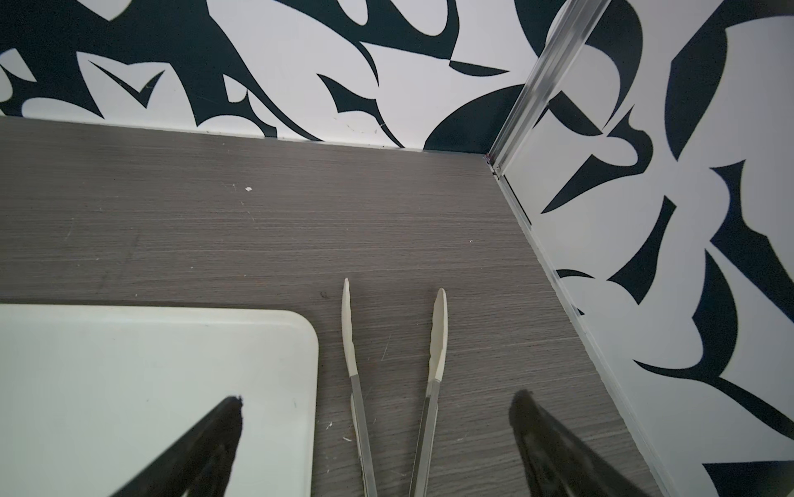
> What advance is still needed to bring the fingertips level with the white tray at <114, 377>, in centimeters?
Approx. 9.8 cm
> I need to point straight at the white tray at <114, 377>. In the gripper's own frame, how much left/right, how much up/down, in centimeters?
Left 21.2 cm, down 9.8 cm
